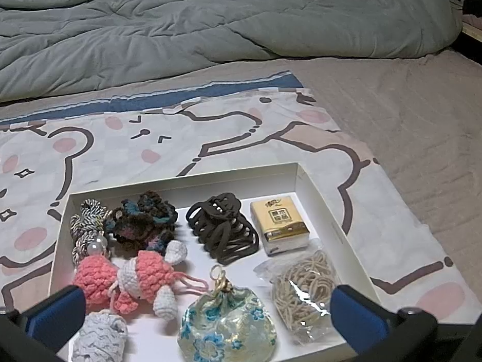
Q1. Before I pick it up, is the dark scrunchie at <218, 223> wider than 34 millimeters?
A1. yes

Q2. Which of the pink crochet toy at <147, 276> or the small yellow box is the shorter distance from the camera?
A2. the pink crochet toy

